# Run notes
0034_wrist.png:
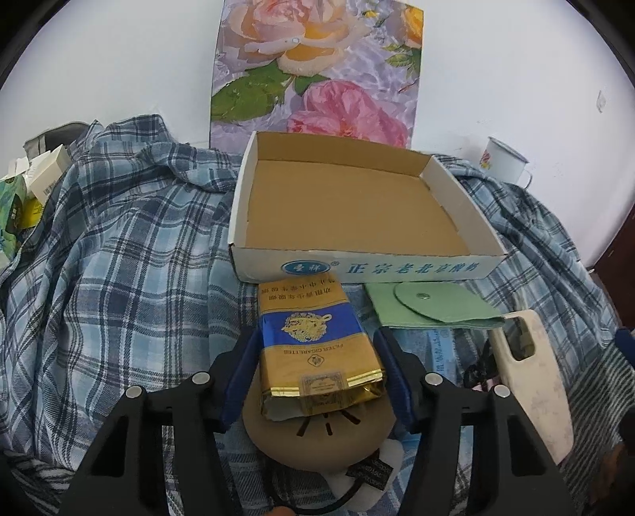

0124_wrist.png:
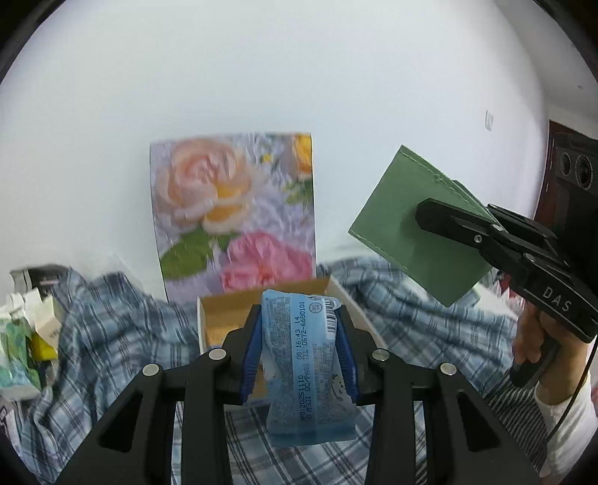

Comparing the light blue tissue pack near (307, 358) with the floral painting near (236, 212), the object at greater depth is the floral painting.
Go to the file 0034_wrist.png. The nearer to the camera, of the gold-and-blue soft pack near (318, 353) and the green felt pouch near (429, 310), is the gold-and-blue soft pack.
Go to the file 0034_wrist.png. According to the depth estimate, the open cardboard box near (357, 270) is 0.166 m from the camera.
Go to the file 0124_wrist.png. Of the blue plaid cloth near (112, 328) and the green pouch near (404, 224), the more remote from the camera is the blue plaid cloth.
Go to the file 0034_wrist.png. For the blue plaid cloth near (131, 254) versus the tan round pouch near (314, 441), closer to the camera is the tan round pouch.
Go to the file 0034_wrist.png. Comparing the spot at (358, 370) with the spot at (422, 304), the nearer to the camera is the spot at (358, 370).
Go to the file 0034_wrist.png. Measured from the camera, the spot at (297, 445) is 0.087 m away.
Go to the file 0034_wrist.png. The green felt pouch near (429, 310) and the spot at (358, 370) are 0.073 m apart.
